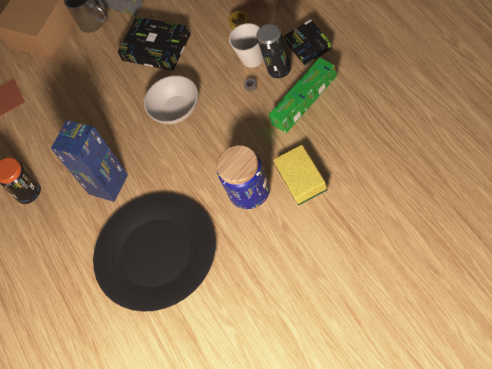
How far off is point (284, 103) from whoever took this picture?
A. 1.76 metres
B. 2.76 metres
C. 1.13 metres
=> A. 1.76 metres
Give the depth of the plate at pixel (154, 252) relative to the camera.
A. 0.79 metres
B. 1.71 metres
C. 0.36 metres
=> B. 1.71 metres
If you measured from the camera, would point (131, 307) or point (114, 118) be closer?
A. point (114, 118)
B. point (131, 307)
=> B. point (131, 307)
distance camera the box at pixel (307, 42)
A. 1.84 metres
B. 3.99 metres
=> A. 1.84 metres
